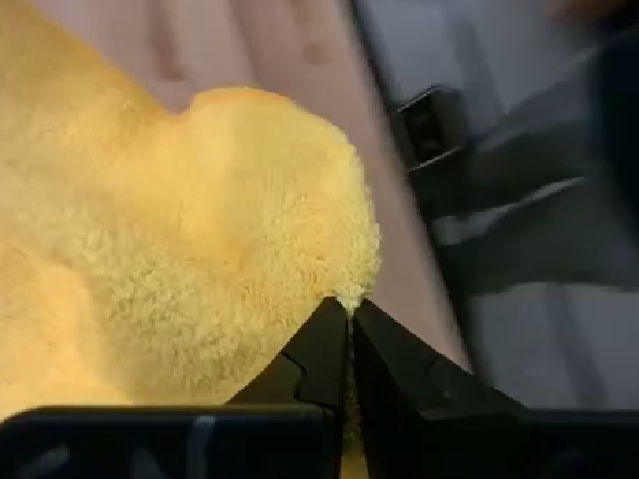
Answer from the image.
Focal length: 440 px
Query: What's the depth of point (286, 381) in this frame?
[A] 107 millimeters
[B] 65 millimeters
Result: B
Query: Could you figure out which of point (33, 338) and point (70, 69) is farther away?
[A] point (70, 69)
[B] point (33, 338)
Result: A
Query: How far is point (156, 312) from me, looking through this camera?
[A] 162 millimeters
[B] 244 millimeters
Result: A
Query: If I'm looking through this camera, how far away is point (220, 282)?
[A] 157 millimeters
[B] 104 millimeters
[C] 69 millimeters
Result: A
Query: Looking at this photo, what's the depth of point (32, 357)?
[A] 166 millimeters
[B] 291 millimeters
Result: A
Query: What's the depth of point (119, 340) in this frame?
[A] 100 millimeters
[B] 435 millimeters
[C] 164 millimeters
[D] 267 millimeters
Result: C
